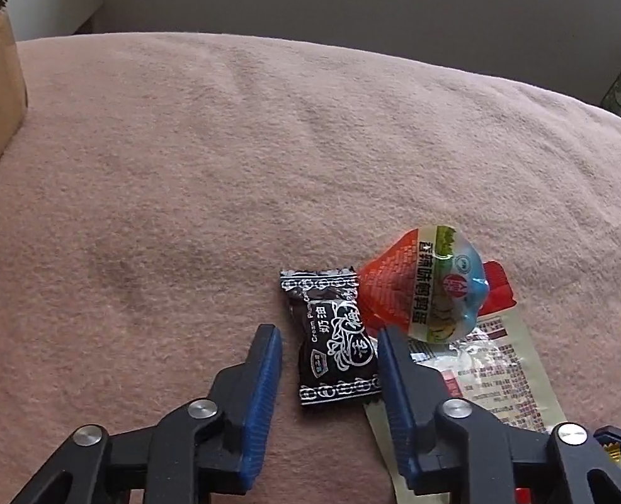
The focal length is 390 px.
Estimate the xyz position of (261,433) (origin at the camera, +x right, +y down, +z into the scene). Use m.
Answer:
(-0.012, 0.042, 0.083)

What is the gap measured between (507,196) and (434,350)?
0.110m

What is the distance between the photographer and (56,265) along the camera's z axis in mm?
122

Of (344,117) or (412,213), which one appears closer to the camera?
(412,213)

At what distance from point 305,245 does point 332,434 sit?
70 millimetres

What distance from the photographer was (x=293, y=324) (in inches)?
5.16

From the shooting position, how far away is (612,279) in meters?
0.175

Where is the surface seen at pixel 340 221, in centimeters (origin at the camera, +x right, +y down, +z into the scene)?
(1.2, -1.2, 15.7)

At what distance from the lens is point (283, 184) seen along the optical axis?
0.162 m

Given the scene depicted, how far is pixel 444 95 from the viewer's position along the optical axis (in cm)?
23.3

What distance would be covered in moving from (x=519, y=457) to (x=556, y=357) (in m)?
0.102

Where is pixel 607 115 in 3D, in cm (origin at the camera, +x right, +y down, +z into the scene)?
(31.5, -14.3, 30.4)

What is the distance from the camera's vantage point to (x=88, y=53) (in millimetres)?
193

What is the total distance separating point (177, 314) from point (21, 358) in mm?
61

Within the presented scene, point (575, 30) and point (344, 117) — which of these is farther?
point (575, 30)

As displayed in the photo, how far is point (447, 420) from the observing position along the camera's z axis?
0.073 metres

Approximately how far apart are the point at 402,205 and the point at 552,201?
0.105m

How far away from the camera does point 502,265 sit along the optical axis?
0.162 m

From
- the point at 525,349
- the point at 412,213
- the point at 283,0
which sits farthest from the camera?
the point at 283,0

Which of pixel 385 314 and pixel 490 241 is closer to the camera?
pixel 385 314

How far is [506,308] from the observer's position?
0.150 metres

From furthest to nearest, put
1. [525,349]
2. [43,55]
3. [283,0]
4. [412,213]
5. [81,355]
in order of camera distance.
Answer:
[283,0] > [43,55] > [412,213] > [525,349] > [81,355]

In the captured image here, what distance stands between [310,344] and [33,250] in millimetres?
111
